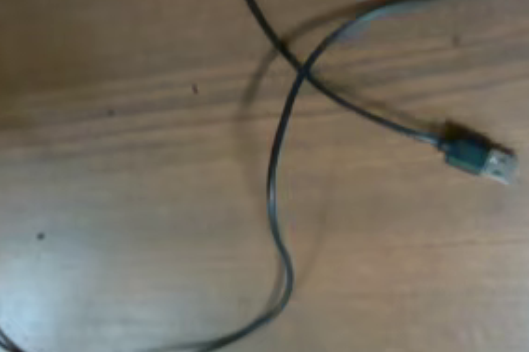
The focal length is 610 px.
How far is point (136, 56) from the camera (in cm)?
30.6
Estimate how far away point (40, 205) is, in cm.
36.1
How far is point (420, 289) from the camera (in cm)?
30.6
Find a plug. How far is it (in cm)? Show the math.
Pixel: (472, 151)
Endpoints: (440, 139), (515, 169)
Size in pixels = sqrt((515 - 440)**2 + (169 - 139)**2) = 81 px
Actual size ~ 3.5 cm
Depth = focal length * actual size / size in pixels = 610 * 3.5 / 81 = 26.4 cm
